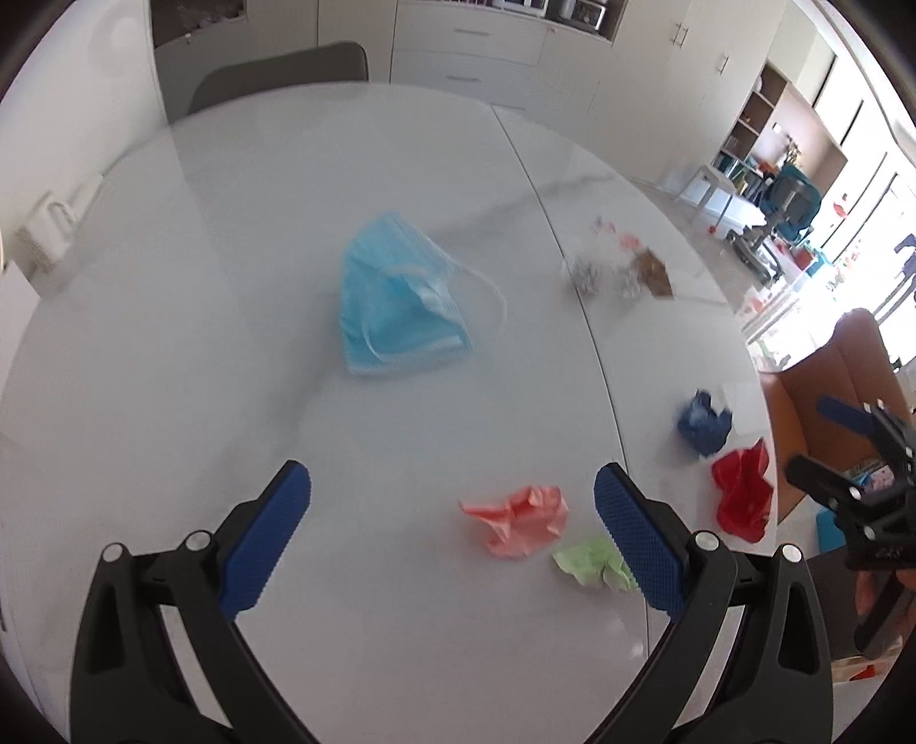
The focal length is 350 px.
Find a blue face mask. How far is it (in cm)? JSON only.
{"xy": [395, 304], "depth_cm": 20.8}
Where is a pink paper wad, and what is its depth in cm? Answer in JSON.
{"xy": [518, 518], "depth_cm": 18.0}
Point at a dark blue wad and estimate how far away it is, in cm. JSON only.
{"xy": [705, 424], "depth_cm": 20.9}
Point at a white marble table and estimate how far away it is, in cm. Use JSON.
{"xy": [172, 298], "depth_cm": 23.5}
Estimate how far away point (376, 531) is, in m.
0.182
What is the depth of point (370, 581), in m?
0.167
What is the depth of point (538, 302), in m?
0.277
